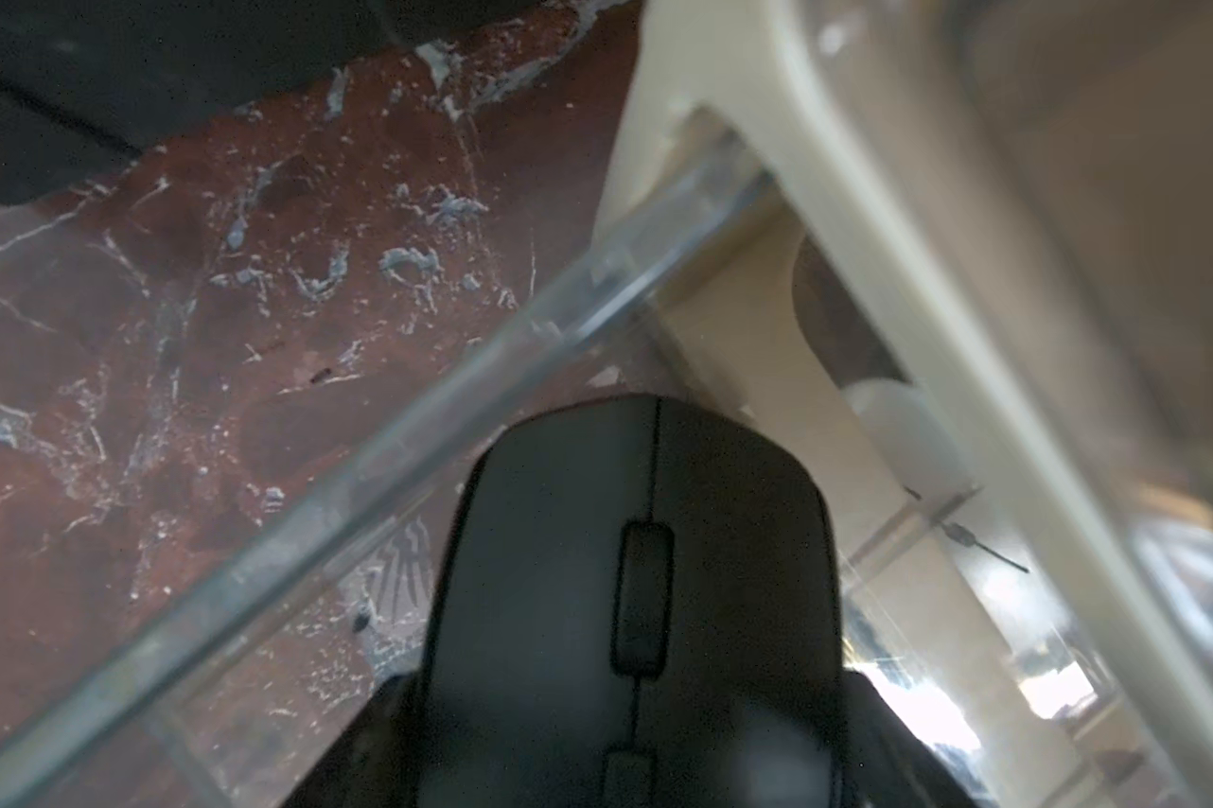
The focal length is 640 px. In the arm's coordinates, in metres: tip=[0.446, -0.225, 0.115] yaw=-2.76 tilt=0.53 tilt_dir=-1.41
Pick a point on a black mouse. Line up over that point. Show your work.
Black mouse: at (630, 557)
Going straight down, the gripper lands at: (624, 696)
Gap right in the image ≈ 0.000 m
Gap up in the image ≈ 0.022 m
Image right, in the arm's axes = (cos(yaw), sin(yaw)) = (cos(-2.76), sin(-2.76)) = (-0.928, -0.372)
Image up, in the arm's axes = (-sin(yaw), cos(yaw)) = (0.372, -0.928)
Move = gap right · image right + gap up · image up = 0.000 · (-0.928, -0.372) + 0.022 · (0.372, -0.928) = (0.008, -0.020) m
New position = tip + move = (0.446, -0.225) + (0.008, -0.020) = (0.454, -0.245) m
Length of the move = √(0.008² + (-0.020)²) = 0.022 m
Lined up before the move (within 0.02 m)? 0.022 ≥ 0.02, so no
